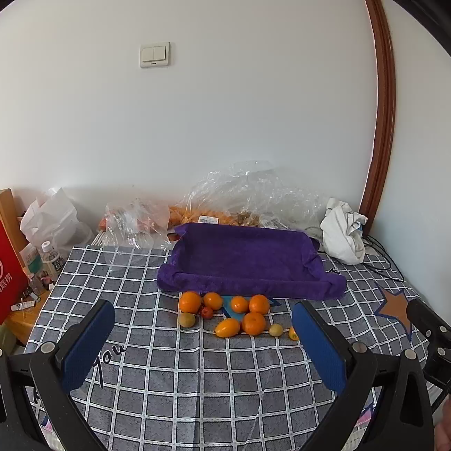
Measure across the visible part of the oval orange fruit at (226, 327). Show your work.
True size ≈ 4.3 cm
Endpoints: (214, 331), (240, 324)
Apparent size = √((240 - 214)² + (331 - 324)²) = 27 px
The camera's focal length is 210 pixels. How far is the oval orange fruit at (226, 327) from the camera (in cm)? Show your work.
Distance = focal length × true size / apparent size = 210 × 4.3 / 27 = 33.4 cm
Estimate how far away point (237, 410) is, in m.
0.22
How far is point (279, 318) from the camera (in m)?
0.36
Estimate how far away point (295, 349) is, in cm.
29.8
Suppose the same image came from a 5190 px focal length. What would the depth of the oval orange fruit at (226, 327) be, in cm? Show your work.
Distance = focal length × true size / apparent size = 5190 × 4.3 / 27 = 826.6 cm
